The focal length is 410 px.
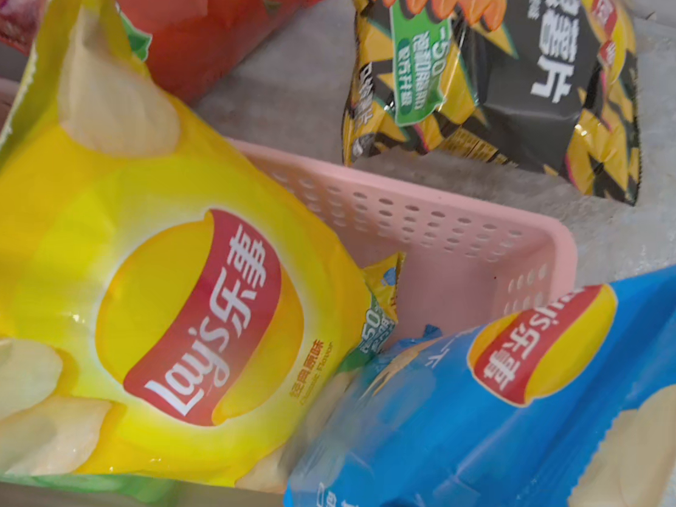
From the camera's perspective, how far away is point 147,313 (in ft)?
0.483

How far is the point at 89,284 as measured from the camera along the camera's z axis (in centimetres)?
13.9

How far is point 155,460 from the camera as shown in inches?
6.49

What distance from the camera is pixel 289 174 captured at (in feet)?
0.766

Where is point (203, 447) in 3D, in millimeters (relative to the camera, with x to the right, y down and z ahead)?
(-53, 74, 168)

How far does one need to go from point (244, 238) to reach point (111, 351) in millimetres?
56

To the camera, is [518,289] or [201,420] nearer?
[201,420]

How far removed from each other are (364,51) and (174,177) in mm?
147

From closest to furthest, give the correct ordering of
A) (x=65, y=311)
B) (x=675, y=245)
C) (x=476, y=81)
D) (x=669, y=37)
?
(x=65, y=311), (x=476, y=81), (x=675, y=245), (x=669, y=37)

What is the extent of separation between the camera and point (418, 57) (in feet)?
0.749

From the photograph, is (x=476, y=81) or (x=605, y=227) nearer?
(x=476, y=81)

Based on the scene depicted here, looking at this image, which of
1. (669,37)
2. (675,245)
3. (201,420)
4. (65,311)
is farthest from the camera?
(669,37)

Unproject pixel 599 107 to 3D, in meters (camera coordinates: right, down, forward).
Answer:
(0.158, -0.082, 0.235)

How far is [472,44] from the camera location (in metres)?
0.226

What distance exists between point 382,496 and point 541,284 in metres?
0.163

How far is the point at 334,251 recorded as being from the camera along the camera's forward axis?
0.208 meters

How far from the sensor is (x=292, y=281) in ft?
0.593

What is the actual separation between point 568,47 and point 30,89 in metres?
0.244

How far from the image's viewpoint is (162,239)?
0.489 feet

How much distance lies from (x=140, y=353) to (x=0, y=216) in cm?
5.1

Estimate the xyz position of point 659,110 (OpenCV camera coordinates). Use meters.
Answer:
(0.253, -0.105, 0.298)

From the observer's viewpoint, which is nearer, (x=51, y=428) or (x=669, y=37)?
(x=51, y=428)

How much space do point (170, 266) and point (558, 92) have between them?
0.219 meters
